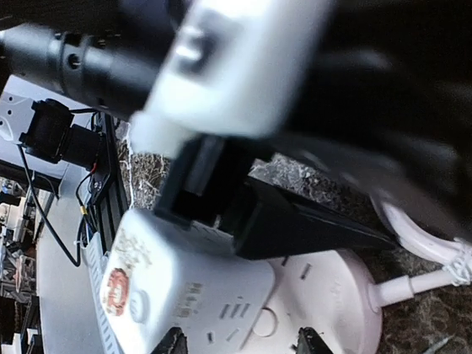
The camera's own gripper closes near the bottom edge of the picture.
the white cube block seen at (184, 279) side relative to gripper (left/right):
left
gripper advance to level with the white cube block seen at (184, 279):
0.011 meters
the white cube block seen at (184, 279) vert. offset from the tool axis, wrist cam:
0.020 meters up
